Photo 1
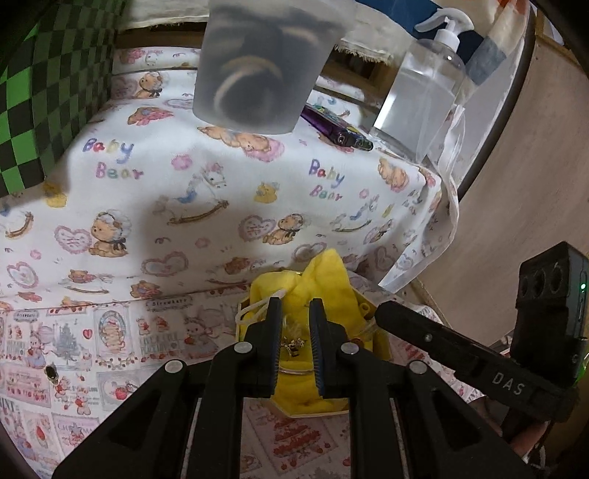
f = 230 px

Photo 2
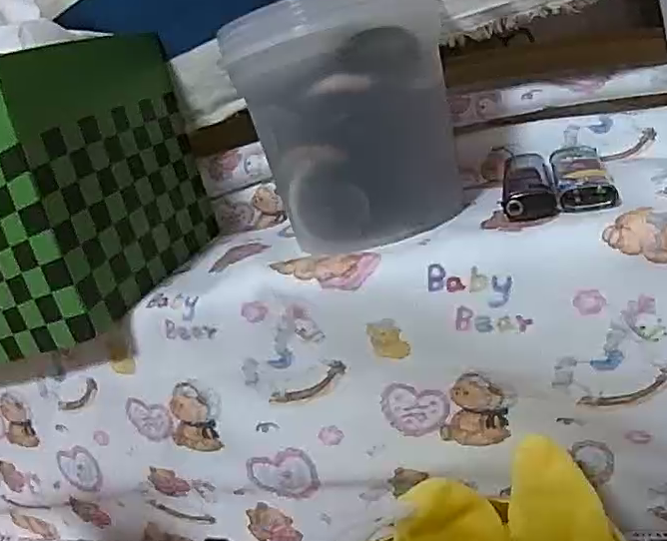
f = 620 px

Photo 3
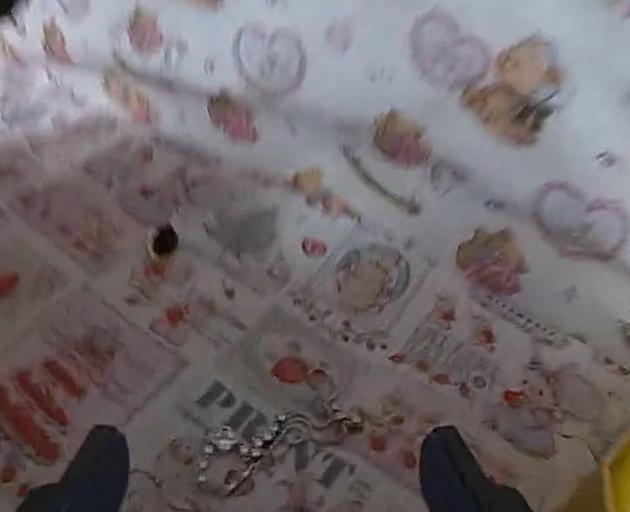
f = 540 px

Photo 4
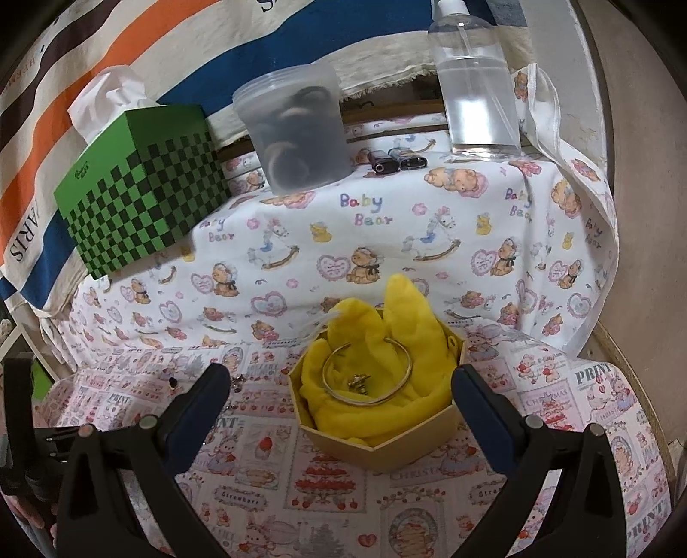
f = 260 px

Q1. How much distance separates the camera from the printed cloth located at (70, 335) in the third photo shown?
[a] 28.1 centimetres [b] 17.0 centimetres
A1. b

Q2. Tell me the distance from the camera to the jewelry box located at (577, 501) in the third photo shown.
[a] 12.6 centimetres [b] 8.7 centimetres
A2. a

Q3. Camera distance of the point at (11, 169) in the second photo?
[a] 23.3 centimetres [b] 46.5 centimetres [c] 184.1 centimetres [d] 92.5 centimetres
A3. a

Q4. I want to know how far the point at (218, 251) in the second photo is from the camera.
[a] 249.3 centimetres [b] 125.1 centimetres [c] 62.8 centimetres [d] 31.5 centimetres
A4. d

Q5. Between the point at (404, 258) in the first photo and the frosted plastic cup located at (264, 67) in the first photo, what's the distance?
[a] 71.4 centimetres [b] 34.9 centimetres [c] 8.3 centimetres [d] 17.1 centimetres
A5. b

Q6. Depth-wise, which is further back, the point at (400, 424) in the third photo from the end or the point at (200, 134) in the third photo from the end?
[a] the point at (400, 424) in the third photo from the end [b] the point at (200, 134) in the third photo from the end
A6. b

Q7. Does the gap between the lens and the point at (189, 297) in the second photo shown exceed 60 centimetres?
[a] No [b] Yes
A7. a

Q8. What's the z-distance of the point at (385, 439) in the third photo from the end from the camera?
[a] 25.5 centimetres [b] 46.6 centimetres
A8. a

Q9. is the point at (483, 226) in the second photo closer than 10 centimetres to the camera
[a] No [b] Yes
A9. a

